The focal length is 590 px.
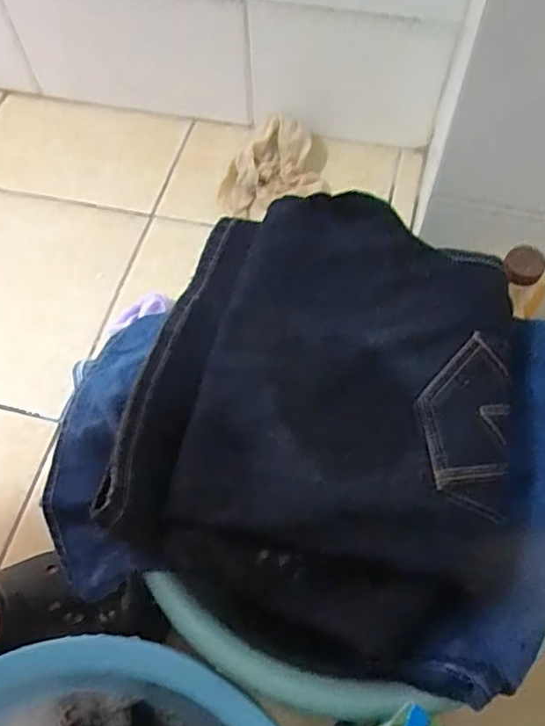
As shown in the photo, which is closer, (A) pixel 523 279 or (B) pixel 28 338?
(A) pixel 523 279

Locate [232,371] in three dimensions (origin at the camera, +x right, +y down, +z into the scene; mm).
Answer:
(-32, 7, 473)

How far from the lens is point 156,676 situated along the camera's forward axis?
438mm

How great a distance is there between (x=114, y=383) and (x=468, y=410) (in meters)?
0.285

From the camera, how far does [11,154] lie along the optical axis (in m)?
0.917

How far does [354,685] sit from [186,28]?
1.002m

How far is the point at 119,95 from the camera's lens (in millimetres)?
1286

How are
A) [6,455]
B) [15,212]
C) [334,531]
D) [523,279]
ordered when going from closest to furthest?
[334,531] → [523,279] → [6,455] → [15,212]

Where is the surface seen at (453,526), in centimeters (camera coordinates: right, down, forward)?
(12.6, 11.4, 40.8)

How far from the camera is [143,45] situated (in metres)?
1.080

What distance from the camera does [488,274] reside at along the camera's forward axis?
0.463 meters

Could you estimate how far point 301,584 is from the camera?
1.398 ft

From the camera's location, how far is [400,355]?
1.465 ft

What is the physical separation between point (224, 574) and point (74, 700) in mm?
176

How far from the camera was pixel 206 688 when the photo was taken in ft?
1.415

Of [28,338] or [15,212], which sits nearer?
[28,338]

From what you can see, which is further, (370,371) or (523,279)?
(523,279)

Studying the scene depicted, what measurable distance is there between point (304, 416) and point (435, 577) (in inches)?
5.78

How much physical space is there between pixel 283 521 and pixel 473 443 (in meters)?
0.147

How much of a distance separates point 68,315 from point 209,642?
46.2 cm

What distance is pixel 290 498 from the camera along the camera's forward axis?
42.7 centimetres

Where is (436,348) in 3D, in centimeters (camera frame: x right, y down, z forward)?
(12.3, -1.1, 44.3)

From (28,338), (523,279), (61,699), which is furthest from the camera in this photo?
(28,338)
